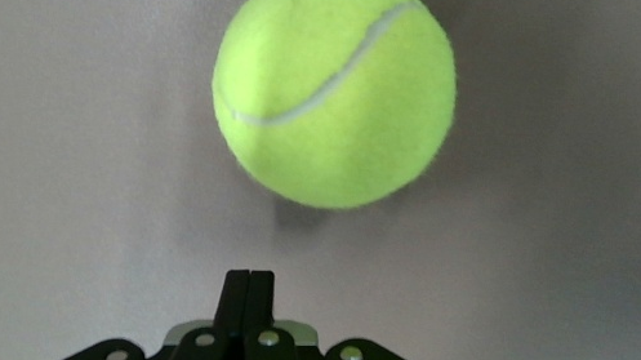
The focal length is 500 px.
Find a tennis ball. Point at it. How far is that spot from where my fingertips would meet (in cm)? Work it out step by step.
Where the fingertips would meet: at (248, 299), depth ≈ 16.4 cm
Tennis ball: at (334, 79), depth ≈ 12.5 cm
Forward = object depth − fingertip depth = 12.5 − 16.4 = -3.9 cm
Right of the fingertips ≈ 2.4 cm
Down from the fingertips ≈ -7.0 cm
Distance = √(forward² + right² + down²) = √((-3.9)² + 2.4² + (-7.0)²) = 8.4 cm
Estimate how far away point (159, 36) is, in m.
0.16
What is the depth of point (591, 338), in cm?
19.5
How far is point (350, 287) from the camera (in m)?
0.20
